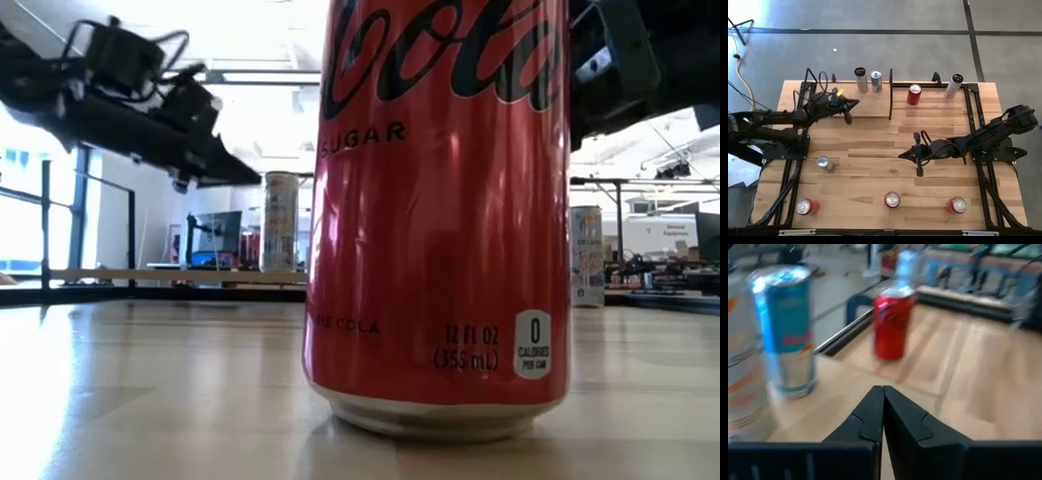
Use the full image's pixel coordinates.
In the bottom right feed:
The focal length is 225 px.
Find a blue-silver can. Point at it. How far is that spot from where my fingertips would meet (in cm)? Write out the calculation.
Where the fingertips would meet: at (883, 396), depth ≈ 11.0 cm
Blue-silver can: at (790, 327), depth ≈ 21.0 cm
Forward = object depth − fingertip depth = 21.0 − 11.0 = 10.0 cm
Right of the fingertips ≈ -7.9 cm
Down from the fingertips ≈ -4.7 cm
Straight-line distance = √(forward² + right² + down²) = √(10.0² + (-7.9)² + (-4.7)²) = 13.6 cm
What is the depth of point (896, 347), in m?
0.395
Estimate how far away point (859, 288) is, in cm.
353.5
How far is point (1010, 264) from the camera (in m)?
1.335
